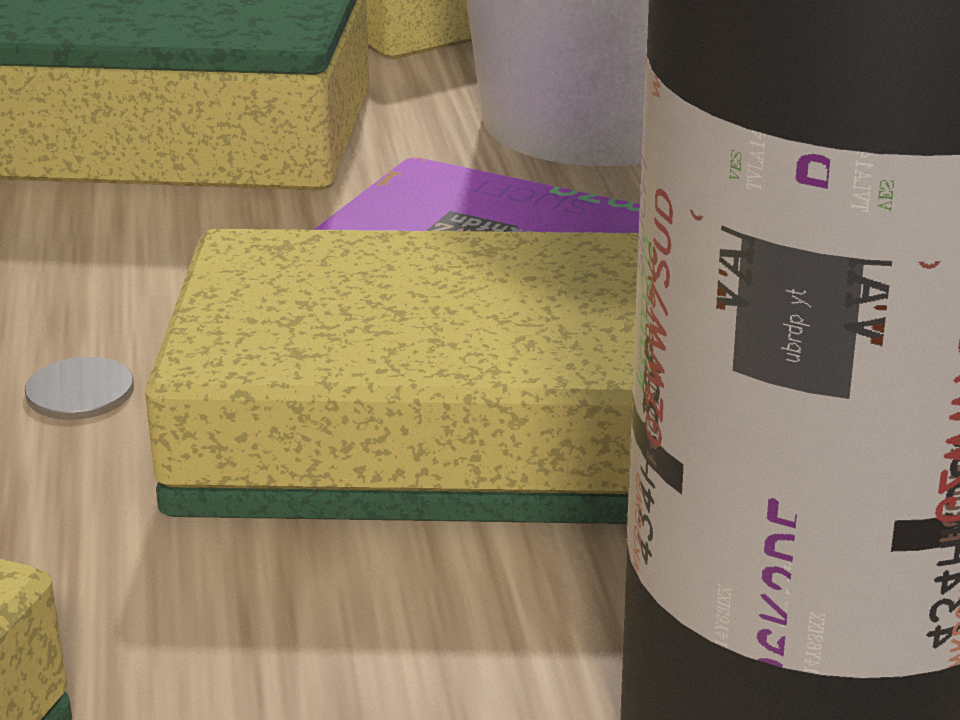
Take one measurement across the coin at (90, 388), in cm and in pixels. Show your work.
Actual size ≈ 2.2 cm
Edges: (25, 388), (133, 388)
Size in the image = 133 - 25 = 108 px
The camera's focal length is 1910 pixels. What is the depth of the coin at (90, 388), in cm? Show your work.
Distance = focal length × actual size / size in the image = 1910 × 2.2 / 108 = 38.9 cm
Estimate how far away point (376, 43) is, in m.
0.55
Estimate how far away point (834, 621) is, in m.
0.25
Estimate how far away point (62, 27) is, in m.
0.47
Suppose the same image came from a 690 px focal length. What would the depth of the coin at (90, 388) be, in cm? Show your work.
Distance = focal length × actual size / size in the image = 690 × 2.2 / 108 = 14.1 cm
